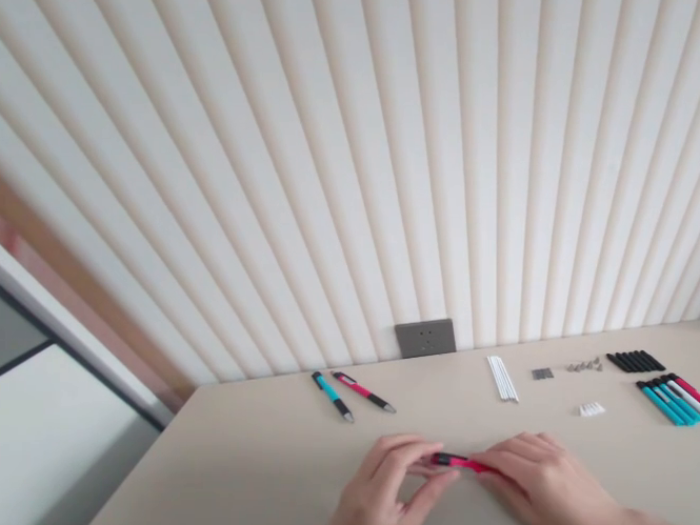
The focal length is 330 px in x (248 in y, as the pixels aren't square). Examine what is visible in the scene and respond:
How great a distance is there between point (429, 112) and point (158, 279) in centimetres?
137.4

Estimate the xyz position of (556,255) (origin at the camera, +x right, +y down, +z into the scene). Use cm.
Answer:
(28.2, -1.5, 41.2)

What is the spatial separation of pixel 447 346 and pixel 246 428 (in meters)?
0.287

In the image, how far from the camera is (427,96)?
86.5 cm

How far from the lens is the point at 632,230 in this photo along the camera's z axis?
0.372 meters

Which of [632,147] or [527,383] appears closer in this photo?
[632,147]

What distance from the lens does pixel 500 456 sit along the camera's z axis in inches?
10.67

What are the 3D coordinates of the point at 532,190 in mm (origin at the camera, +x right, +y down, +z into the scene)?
(214, -121, 369)

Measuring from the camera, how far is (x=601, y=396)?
1.141 feet

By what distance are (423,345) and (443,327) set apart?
53 millimetres

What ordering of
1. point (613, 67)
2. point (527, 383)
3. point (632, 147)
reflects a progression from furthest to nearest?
point (527, 383) → point (632, 147) → point (613, 67)

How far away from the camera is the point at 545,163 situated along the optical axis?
0.351 meters

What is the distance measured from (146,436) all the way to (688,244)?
90.1 centimetres

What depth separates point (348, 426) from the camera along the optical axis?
42.8cm

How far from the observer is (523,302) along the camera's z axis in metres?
0.462

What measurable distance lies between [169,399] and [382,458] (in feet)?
1.606

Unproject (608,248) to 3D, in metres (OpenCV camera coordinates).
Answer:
(0.360, -0.032, 0.394)

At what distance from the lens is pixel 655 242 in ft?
1.234

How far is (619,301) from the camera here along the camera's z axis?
1.445 feet

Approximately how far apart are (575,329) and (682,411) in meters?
0.216

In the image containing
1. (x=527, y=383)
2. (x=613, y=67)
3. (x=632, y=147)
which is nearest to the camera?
(x=613, y=67)
